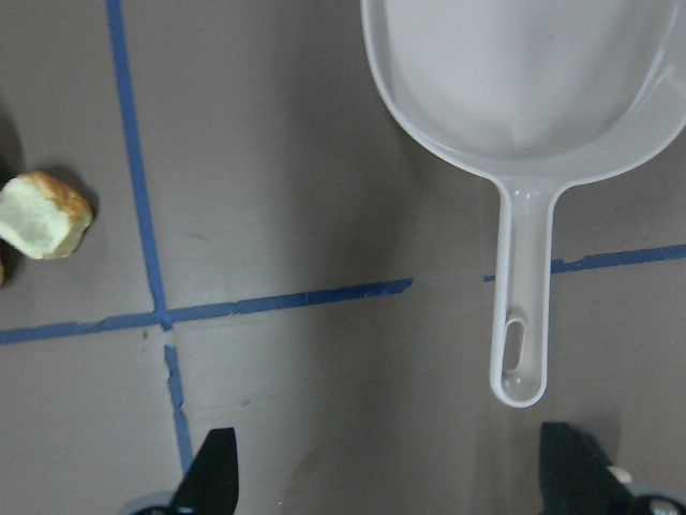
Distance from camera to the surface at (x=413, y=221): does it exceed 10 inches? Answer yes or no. Yes
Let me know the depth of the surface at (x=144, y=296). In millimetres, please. About 362 millimetres
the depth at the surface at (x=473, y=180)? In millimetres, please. About 357 millimetres
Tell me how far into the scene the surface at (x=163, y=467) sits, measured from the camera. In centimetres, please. About 38.2 centimetres
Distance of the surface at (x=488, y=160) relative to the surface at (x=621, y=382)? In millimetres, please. About 204 millimetres
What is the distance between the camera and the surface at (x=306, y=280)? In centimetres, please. About 36.4 centimetres
